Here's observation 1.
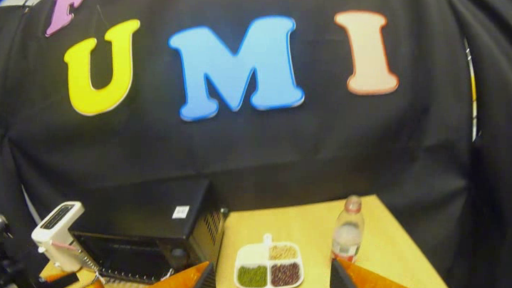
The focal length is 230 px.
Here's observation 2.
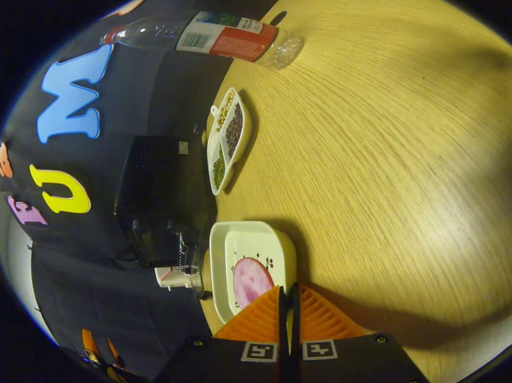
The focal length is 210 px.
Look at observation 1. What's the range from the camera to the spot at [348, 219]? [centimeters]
About 34.3 centimetres.
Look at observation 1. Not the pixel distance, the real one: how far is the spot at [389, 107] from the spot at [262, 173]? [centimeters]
About 41.5 centimetres.
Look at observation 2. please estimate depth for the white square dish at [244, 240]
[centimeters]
About 21.2 centimetres.
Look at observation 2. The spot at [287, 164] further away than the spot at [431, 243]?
Yes.
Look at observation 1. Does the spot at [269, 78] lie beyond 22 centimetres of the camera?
Yes.
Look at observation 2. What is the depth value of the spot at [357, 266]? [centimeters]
About 9.6 centimetres.
